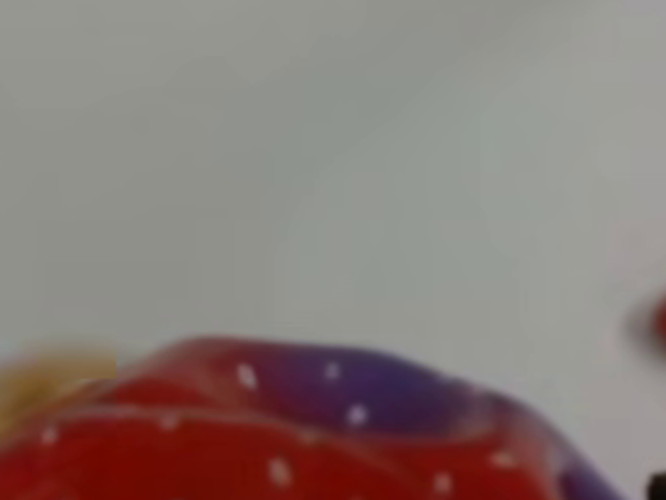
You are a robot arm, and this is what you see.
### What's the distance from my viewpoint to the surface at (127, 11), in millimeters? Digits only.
408

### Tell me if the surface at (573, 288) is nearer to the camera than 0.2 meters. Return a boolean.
False

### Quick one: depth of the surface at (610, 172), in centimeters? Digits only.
39

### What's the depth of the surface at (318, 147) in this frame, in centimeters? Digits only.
40

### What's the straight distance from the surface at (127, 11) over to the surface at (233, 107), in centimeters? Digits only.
4

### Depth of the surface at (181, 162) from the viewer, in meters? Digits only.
0.40

